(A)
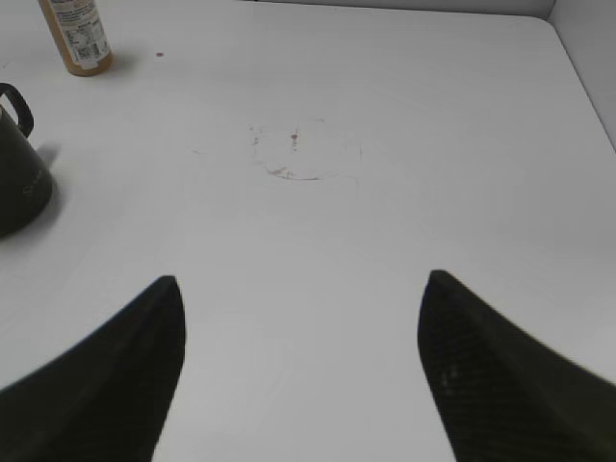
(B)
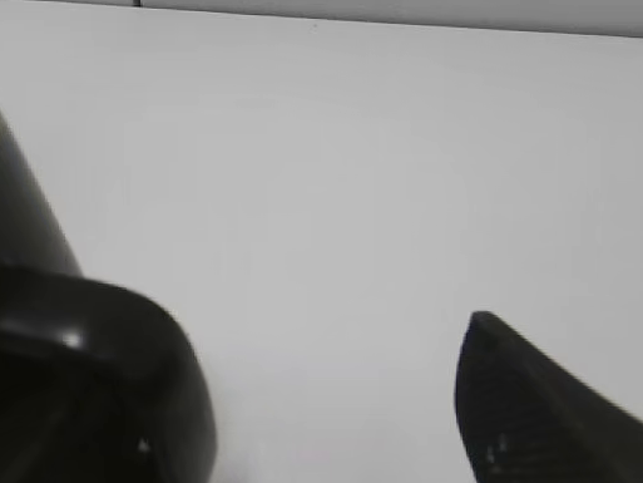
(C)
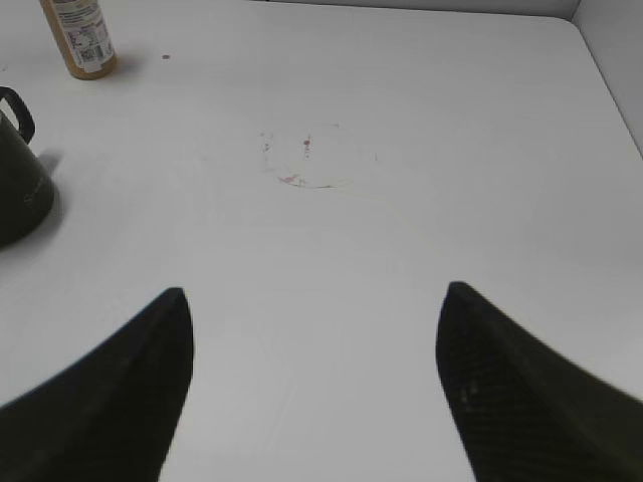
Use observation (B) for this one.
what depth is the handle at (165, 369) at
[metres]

0.088 m

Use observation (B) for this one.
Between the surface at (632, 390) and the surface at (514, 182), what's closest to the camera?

the surface at (632, 390)

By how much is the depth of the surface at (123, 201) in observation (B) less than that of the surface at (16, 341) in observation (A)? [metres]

0.108 m

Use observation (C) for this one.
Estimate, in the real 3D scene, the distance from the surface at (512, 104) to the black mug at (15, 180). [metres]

0.456 m

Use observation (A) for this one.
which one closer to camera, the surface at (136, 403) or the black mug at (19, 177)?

the surface at (136, 403)

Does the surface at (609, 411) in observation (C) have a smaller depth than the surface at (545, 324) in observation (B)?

yes

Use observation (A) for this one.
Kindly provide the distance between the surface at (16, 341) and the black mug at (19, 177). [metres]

0.123 m

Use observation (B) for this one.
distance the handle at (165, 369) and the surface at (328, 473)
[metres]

0.070 m

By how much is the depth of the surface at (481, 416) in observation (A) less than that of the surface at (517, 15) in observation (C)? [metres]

0.540 m

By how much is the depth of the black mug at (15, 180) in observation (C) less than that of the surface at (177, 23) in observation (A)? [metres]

0.237 m

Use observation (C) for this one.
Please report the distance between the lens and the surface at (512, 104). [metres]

0.514 m

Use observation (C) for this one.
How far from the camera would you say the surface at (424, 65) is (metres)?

0.554 m

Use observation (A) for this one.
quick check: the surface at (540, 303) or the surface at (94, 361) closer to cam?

the surface at (94, 361)

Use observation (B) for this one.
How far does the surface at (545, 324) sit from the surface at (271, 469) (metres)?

0.088 m

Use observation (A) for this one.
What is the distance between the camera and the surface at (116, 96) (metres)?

0.499 m

